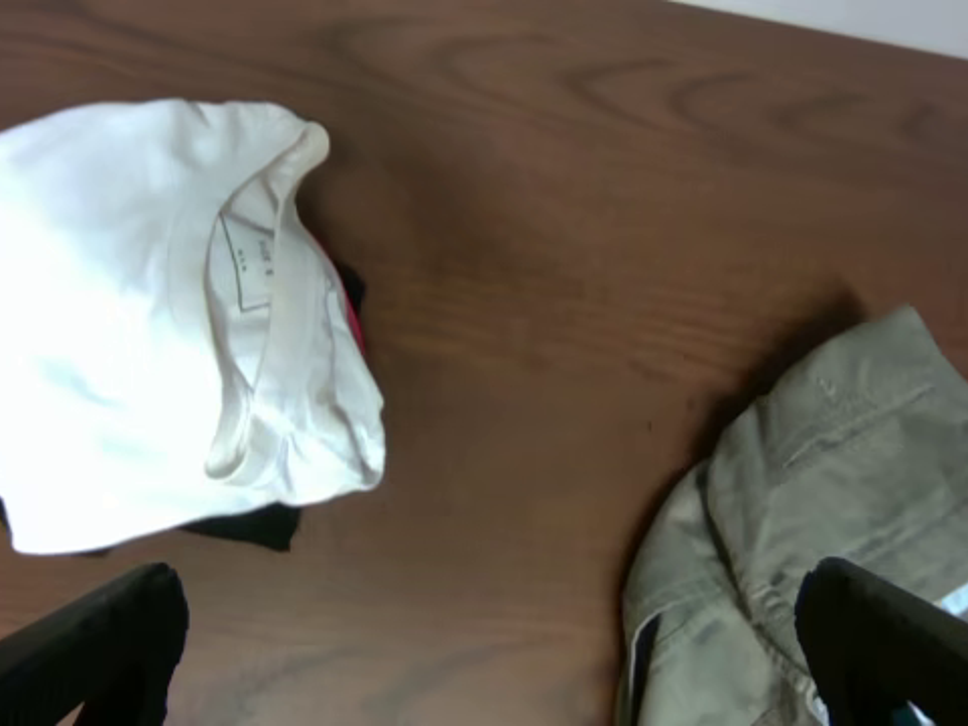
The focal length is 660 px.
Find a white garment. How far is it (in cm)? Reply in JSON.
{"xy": [160, 386], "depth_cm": 29.0}
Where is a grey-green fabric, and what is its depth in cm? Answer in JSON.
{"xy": [868, 470], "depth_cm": 41.3}
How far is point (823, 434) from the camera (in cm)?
42.7
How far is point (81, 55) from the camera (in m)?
0.463
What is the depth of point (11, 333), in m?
0.262
